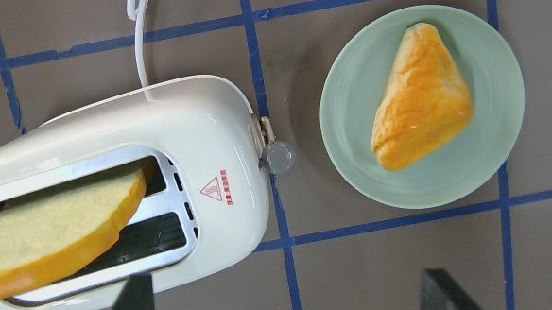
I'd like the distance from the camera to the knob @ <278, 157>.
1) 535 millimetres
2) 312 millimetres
2
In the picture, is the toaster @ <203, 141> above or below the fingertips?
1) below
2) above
2
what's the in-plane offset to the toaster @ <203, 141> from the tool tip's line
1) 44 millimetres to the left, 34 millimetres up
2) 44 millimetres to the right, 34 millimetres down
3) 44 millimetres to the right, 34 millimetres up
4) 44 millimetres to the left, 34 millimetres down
1
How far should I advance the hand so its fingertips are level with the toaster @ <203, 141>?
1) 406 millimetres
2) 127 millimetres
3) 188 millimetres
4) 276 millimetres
2
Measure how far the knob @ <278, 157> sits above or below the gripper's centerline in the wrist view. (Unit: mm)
19 millimetres up
